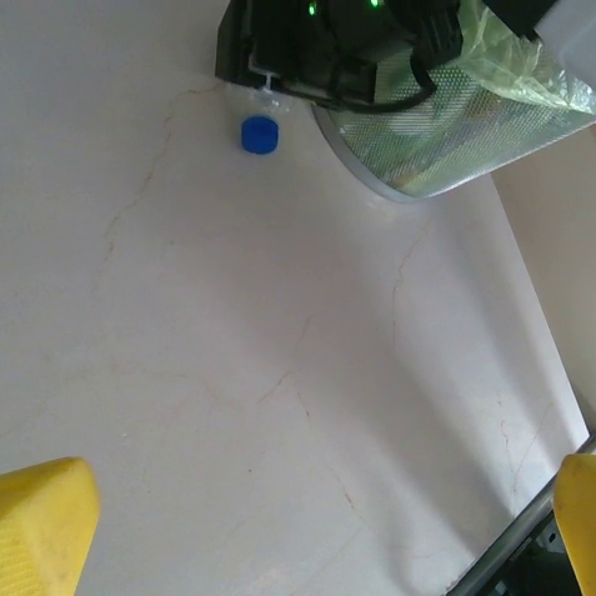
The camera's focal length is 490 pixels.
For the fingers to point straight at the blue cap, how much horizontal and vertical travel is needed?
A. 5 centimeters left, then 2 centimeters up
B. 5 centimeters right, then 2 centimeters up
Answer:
A.
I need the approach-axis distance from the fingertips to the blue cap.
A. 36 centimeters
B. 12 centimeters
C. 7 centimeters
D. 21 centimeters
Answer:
A.
